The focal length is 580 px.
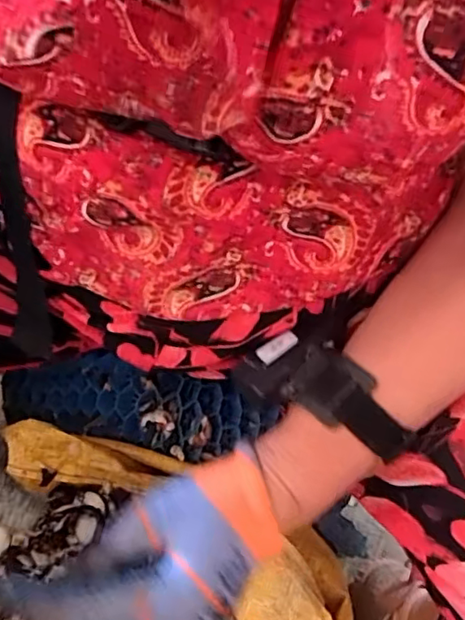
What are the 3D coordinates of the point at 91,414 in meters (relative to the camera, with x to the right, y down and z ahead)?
(-0.116, 0.087, 0.469)

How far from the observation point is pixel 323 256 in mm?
307

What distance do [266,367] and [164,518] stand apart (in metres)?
0.107

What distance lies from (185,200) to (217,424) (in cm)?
22.3

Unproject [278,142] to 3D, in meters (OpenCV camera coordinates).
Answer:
(0.016, -0.058, 0.213)

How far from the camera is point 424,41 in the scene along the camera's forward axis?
0.605 ft

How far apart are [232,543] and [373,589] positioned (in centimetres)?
39.1

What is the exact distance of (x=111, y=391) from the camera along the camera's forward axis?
1.504 ft

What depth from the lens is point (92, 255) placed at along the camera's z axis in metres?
0.316

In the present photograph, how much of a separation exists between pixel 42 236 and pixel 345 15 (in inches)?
8.18

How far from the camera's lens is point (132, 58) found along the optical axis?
8.11 inches

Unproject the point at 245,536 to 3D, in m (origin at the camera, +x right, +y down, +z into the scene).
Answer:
(0.006, 0.109, 0.267)

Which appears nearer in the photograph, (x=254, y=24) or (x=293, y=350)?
(x=254, y=24)

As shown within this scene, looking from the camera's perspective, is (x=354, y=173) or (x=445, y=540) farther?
(x=445, y=540)

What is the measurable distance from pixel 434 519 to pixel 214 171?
21.3 centimetres

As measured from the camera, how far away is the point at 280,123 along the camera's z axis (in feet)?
0.670

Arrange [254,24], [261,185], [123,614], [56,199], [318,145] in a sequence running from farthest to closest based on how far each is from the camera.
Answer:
[56,199]
[261,185]
[123,614]
[318,145]
[254,24]

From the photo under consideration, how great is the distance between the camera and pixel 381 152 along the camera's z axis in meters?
0.216

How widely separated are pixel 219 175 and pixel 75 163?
7.1cm

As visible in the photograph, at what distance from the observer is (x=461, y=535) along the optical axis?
282 millimetres

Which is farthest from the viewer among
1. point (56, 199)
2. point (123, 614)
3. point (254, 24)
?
point (56, 199)

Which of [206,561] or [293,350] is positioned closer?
[206,561]

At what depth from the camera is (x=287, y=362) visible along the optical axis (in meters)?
0.329
